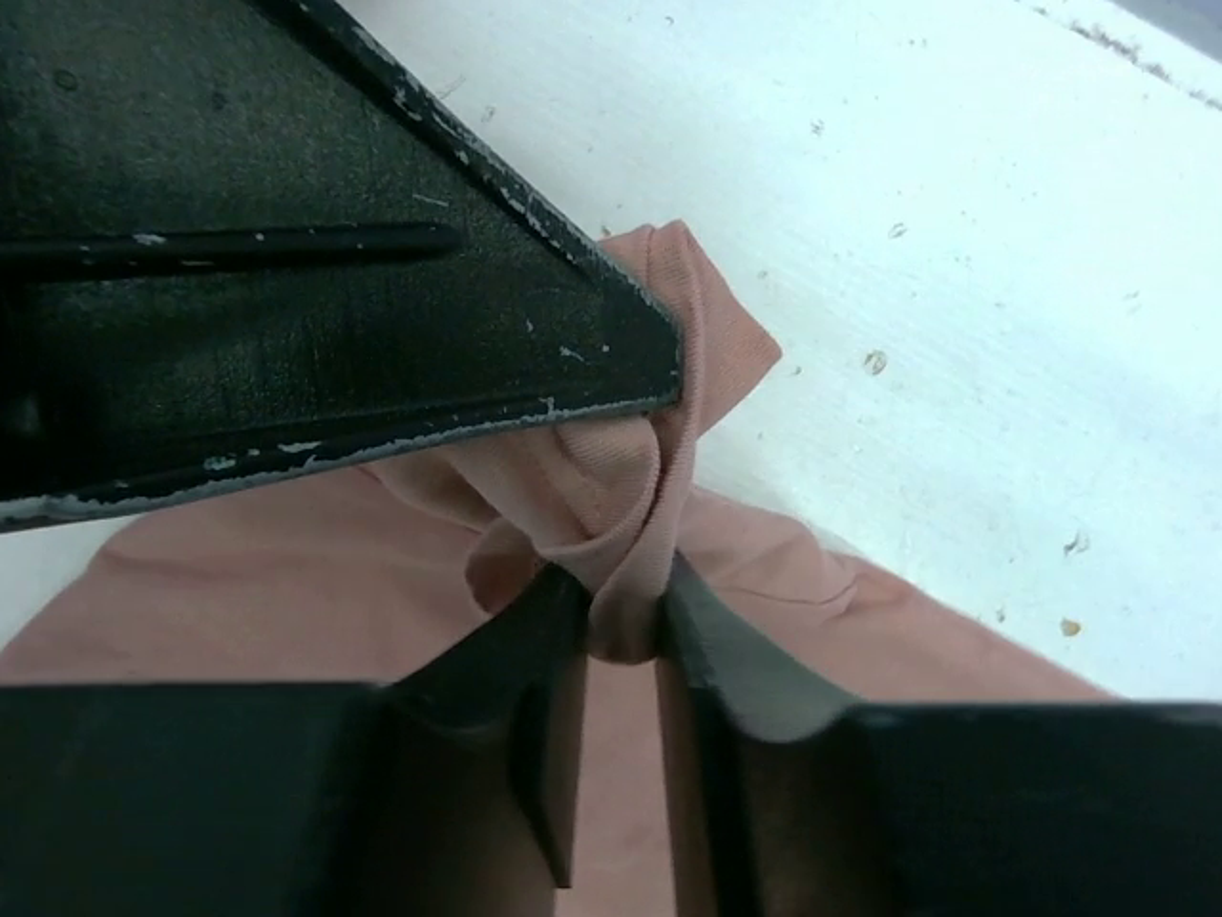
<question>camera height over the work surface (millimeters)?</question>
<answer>237</answer>
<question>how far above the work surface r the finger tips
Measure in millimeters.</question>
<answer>87</answer>
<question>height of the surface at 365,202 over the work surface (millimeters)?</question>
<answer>157</answer>
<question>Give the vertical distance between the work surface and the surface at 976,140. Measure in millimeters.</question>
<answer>0</answer>
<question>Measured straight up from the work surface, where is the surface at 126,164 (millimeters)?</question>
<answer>166</answer>
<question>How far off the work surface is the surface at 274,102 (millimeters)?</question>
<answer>163</answer>
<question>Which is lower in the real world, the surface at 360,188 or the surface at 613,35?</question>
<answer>surface at 613,35</answer>
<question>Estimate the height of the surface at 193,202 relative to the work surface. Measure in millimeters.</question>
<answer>163</answer>
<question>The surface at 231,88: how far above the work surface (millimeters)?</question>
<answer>165</answer>
